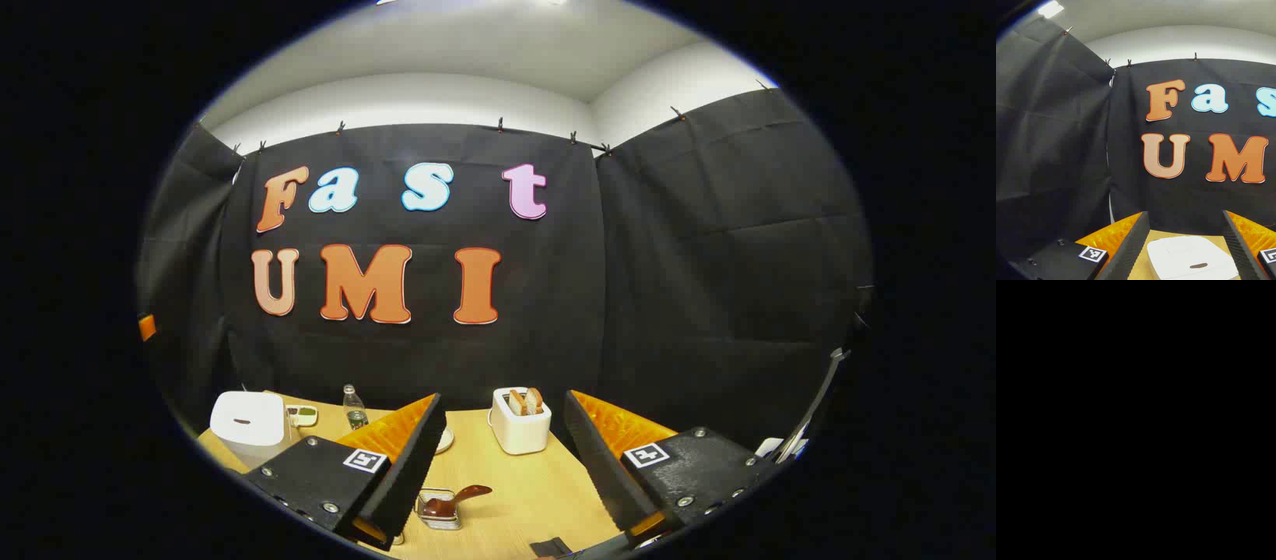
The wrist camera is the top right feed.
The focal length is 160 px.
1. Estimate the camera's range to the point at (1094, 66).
I'd say 38.4 inches.
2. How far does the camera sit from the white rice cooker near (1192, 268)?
9.1 inches.
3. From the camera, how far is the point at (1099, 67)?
Around 40.3 inches.
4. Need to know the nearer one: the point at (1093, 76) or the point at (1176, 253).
The point at (1176, 253) is nearer.
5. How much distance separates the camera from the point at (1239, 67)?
About 31.1 inches.
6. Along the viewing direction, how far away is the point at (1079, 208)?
That's 32.5 inches.
